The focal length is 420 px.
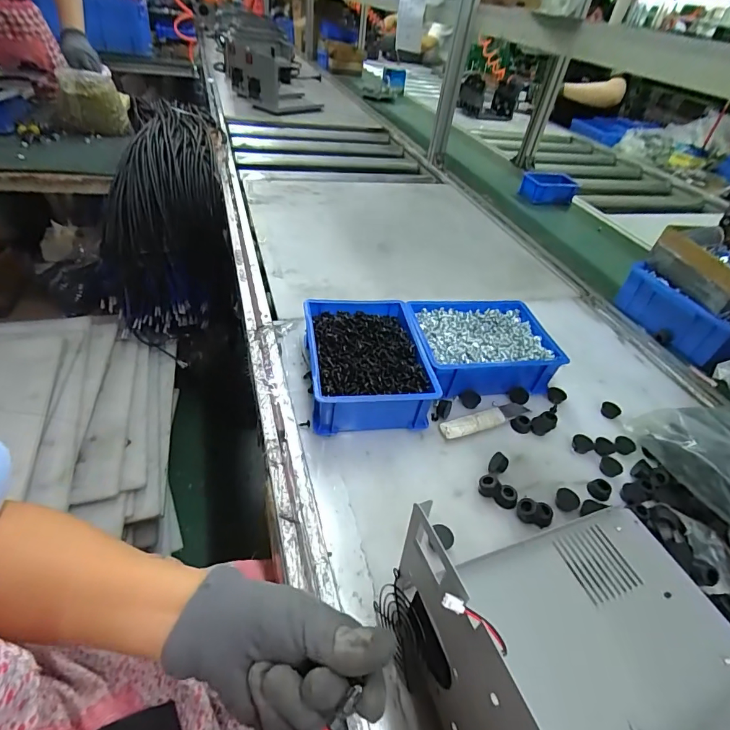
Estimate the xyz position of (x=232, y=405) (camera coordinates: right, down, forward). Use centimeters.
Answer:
(-41.5, 12.6, 131.1)

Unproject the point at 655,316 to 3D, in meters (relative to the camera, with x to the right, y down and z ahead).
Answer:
(0.506, -0.085, 0.725)

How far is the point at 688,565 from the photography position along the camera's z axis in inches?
15.94

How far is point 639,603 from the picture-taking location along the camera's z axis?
36.6 cm

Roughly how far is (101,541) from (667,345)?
2.723 feet

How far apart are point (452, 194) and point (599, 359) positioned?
2.232ft

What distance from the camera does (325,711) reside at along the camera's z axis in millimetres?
240

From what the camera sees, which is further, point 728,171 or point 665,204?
point 728,171

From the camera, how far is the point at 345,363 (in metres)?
0.492

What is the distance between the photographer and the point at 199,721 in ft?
1.058

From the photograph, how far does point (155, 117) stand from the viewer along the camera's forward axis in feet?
3.599

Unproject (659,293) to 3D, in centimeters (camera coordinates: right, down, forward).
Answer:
(50.3, -12.3, 71.3)

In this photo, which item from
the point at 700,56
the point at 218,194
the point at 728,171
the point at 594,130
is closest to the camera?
the point at 700,56

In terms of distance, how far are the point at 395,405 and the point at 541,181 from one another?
1041mm

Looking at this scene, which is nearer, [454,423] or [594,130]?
[454,423]

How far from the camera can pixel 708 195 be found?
58.63 inches

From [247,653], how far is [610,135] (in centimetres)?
267.7

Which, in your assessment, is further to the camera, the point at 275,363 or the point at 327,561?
the point at 275,363

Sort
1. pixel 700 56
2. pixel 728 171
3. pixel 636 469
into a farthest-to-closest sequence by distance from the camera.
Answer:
pixel 728 171
pixel 700 56
pixel 636 469

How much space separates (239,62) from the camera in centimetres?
137.3

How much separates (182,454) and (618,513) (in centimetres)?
114.8

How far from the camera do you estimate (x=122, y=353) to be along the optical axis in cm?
103.8

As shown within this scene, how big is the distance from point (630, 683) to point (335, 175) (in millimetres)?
1187
